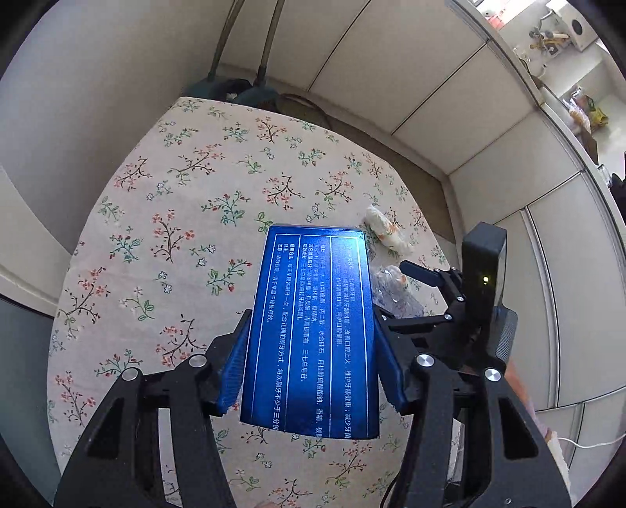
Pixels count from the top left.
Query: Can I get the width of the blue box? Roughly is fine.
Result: 56 mm.
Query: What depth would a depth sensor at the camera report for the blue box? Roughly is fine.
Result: 91 mm.
